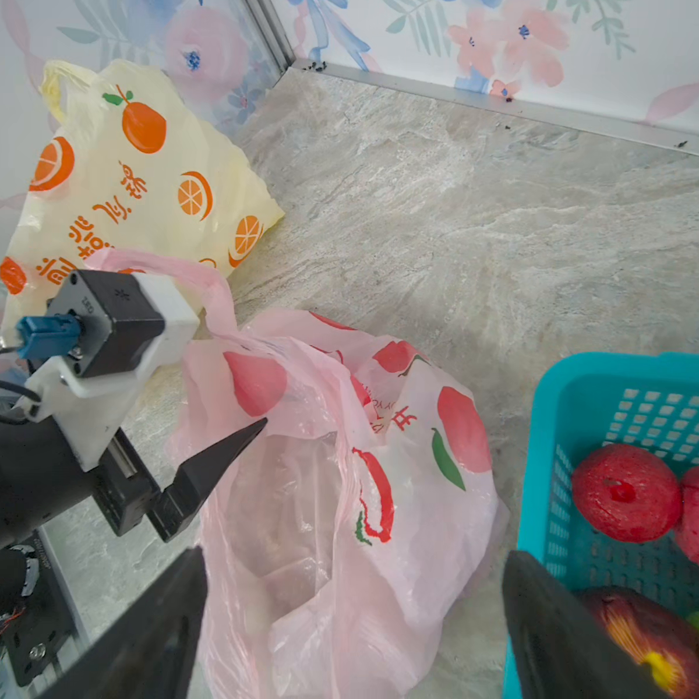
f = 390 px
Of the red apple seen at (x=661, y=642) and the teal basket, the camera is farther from the teal basket.
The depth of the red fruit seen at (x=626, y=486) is 25.3 cm.
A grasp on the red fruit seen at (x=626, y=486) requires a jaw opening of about 5.9 cm.
